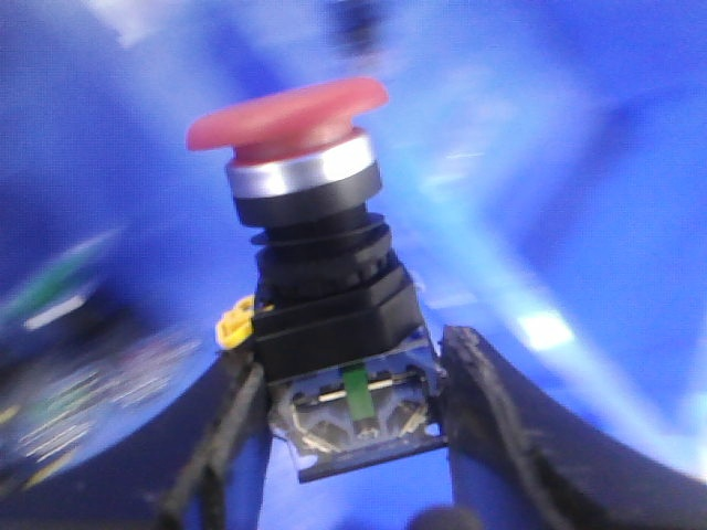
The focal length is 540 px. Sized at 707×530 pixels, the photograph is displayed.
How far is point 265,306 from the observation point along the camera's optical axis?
10.6 cm

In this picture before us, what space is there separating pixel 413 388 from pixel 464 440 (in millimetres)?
15

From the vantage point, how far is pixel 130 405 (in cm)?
25.4

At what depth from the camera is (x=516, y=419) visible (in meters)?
0.077

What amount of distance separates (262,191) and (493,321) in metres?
0.143

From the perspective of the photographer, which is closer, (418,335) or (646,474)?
(646,474)

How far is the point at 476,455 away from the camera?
3.51 inches

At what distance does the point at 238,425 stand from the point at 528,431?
0.041 metres

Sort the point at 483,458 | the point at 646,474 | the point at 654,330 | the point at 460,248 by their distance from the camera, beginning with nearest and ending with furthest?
the point at 646,474, the point at 483,458, the point at 460,248, the point at 654,330

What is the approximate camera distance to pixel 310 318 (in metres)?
0.102

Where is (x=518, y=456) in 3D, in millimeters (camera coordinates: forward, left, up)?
(69, -21, -27)

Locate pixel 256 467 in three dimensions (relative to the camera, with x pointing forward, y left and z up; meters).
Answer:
(0.095, 0.017, -0.039)

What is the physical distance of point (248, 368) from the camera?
0.306ft

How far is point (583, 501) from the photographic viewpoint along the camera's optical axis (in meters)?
0.055

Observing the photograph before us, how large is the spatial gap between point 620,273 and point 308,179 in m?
0.352

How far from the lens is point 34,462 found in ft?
0.745

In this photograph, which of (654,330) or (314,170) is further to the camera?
(654,330)
